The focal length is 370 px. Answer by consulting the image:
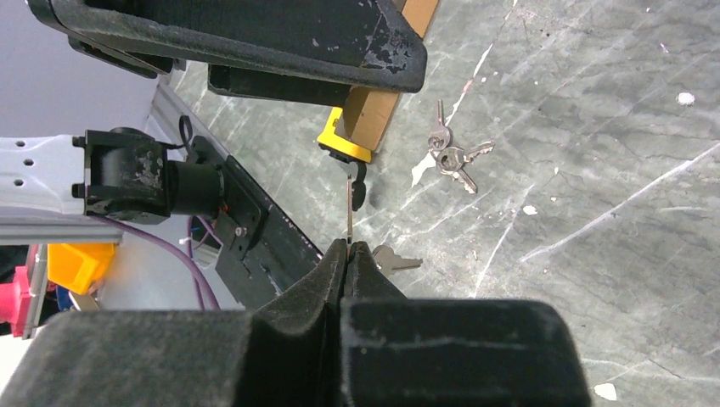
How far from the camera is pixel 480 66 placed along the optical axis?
25.9 centimetres

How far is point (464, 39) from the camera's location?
268 millimetres

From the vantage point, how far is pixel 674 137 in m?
0.188

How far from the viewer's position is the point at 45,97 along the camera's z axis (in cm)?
53.3

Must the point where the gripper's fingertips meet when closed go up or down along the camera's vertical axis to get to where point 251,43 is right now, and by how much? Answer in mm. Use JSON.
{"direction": "up", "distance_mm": 58}

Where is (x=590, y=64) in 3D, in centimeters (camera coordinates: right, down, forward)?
(13.2, -8.1, 21.5)

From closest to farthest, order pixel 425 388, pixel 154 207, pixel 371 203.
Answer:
pixel 425 388, pixel 371 203, pixel 154 207

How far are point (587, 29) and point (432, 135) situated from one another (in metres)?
0.114

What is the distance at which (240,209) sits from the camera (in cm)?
42.1

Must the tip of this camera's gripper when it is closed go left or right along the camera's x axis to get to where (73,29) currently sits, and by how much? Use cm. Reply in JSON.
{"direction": "left", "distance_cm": 5.3}

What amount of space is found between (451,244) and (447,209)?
26 mm

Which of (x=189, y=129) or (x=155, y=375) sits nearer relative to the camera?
(x=155, y=375)

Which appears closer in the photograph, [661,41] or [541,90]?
[661,41]

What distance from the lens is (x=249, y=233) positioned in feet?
1.333

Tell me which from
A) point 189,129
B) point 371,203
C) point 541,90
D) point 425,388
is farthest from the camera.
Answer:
point 189,129

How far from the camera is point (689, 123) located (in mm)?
185

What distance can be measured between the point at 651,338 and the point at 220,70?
24.8 cm

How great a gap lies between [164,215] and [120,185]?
0.054 metres

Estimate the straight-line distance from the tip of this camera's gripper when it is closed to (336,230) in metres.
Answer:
0.188

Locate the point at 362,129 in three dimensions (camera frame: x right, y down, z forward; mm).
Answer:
(-1, -21, 108)

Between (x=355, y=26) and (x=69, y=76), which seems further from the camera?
(x=69, y=76)

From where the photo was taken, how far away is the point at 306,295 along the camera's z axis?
8.7 centimetres

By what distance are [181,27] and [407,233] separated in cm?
22.5

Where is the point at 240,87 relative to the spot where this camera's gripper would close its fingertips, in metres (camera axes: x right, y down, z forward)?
(-0.049, -0.068, 0.010)

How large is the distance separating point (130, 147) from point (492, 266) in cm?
34.7

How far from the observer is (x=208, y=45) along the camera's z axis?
83mm

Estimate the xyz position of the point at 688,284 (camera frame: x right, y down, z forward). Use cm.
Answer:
(15.9, 4.1, 18.0)
